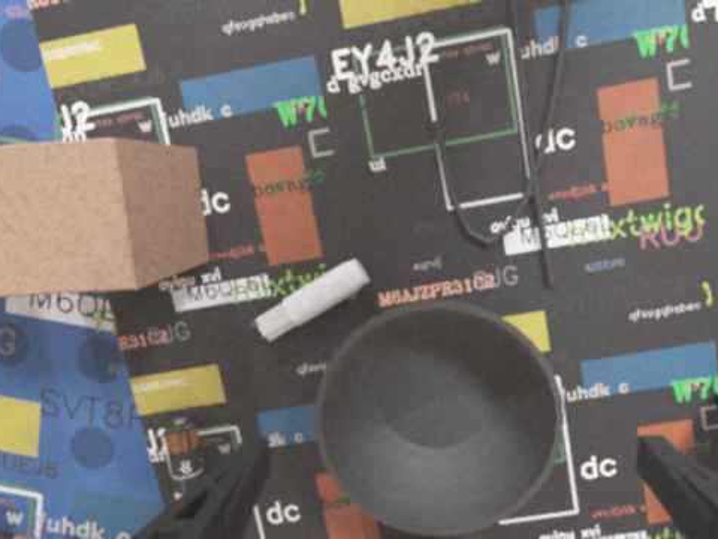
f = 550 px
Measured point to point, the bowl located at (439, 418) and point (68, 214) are 174 millimeters apart.
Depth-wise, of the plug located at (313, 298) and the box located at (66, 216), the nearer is the box.
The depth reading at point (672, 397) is 248 millimeters.
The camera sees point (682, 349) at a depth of 244 millimeters.
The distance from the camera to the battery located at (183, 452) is 264 millimeters.
